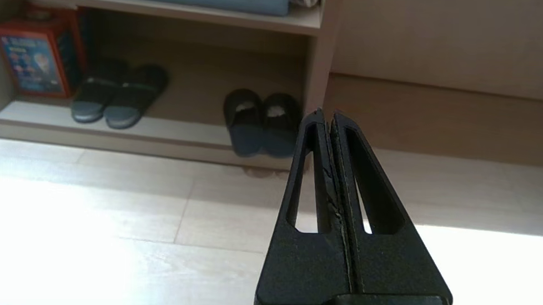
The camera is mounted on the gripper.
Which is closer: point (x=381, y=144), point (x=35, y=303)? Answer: Point (x=35, y=303)
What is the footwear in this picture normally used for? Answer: Wearing on the feet indoors
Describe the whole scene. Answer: A black gripper points toward a low wooden shelf unit standing on a pale floor. Two pairs of dark slippers sit in the bottom compartment, with a red box to their left. Bright light falls across parts of the floor.
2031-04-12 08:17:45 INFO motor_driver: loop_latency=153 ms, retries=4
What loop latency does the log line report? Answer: 153 ms
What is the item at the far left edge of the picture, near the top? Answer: It is a red box with a colorful picture on its front.
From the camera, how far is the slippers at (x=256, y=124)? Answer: 0.968 m
